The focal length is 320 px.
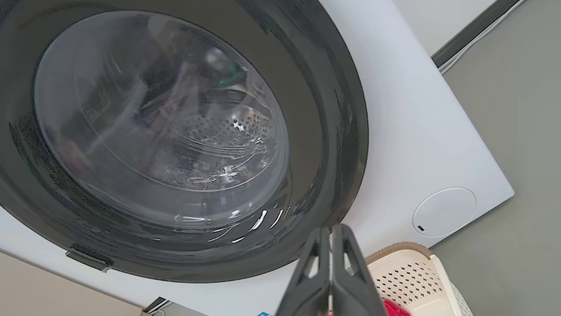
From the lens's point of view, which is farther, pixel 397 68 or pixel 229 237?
pixel 229 237

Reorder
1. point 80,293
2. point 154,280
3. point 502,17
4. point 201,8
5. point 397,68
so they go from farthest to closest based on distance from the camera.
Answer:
point 80,293
point 502,17
point 154,280
point 397,68
point 201,8

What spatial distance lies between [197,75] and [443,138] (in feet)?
1.102

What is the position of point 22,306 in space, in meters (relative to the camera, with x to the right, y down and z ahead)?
(-0.806, 0.462, 1.023)

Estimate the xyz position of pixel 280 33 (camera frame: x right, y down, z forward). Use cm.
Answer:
(0.1, -12.0, 31.6)

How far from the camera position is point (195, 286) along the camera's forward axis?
59.2cm

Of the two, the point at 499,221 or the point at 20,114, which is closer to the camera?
the point at 20,114

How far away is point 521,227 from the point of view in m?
0.450

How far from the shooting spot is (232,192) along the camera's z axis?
49.7cm

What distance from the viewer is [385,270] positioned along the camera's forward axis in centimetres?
49.2

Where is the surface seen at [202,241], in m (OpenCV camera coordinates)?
(-0.122, 0.133, 0.509)

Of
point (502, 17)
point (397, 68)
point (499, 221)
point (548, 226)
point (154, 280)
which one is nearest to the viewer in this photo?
point (397, 68)

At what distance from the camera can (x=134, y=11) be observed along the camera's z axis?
339 mm

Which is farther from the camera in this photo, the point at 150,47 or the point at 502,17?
the point at 502,17

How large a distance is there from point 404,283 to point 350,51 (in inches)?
15.13

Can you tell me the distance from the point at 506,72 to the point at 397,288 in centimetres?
54.1

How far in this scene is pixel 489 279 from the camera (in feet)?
1.463

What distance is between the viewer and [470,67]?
0.748m

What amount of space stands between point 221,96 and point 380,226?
324 mm

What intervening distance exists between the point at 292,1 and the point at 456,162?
322mm

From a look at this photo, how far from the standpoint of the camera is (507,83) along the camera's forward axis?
0.629 metres

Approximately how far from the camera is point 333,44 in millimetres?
317

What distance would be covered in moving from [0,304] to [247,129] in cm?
107.3
